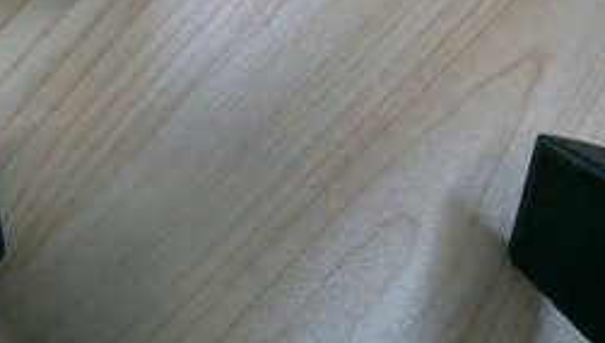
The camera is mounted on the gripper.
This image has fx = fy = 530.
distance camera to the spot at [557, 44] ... 12.6 cm
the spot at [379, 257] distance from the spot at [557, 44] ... 6.6 cm
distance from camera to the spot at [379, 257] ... 10.1 cm
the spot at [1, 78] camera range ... 10.2 cm
